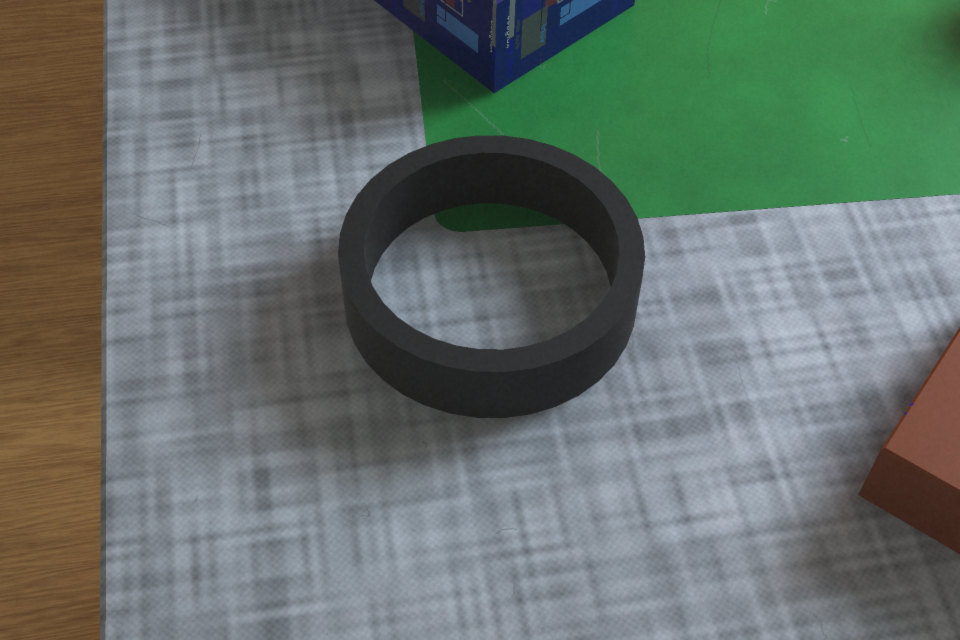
Q: For my depth test, please say which of the point at column 931, row 493 and the point at column 570, row 149 is the farther object.
A: The farther one is the point at column 570, row 149.
Q: For my depth test, please say which of the point at column 550, row 390 and the point at column 580, row 37 is the farther object.
A: The farther one is the point at column 580, row 37.
Q: For my depth test, please say which of the point at column 157, row 12 and the point at column 435, row 191 is the farther object.
A: The farther one is the point at column 157, row 12.
Q: What's the depth to the point at column 636, row 130? In mm, please.
A: 448 mm from the camera.
